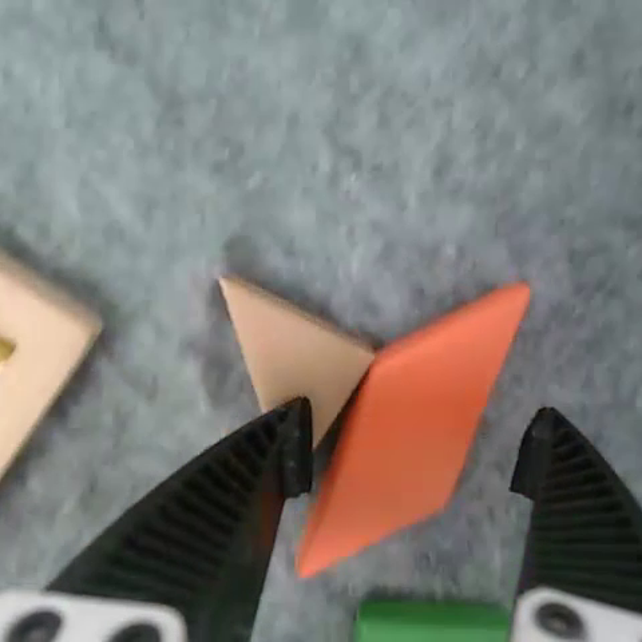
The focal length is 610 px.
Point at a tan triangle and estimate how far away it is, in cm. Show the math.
Location: (284, 348)
Edges: (253, 386), (302, 310)
Apparent span = sqrt((302 - 253)^2 + (386 - 310)^2) = 90 px
True span: about 1.8 cm
Depth = focal length * true span / apparent span = 610 * 1.8 / 90 = 12.2 cm
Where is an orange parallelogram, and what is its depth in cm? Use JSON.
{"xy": [411, 421], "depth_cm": 12.2}
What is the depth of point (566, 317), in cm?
13.2
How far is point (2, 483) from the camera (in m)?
0.124
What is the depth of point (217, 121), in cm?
11.4
